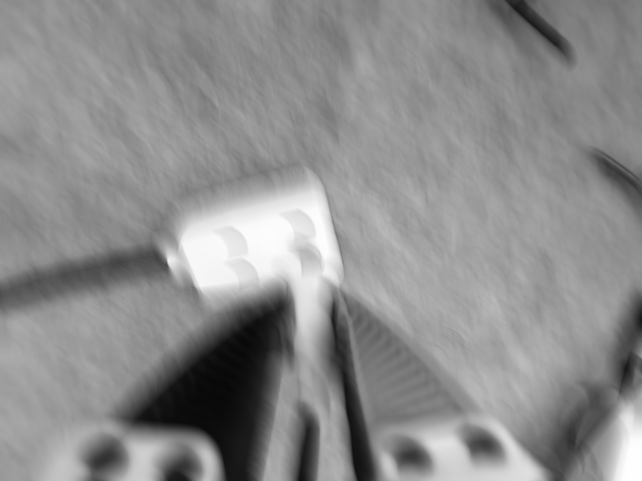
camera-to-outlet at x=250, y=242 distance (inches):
5.8
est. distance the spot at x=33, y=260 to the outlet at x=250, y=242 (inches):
2.9
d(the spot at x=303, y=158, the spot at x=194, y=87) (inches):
1.6
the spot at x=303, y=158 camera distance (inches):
6.1
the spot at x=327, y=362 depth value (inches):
4.8
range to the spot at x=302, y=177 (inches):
6.1
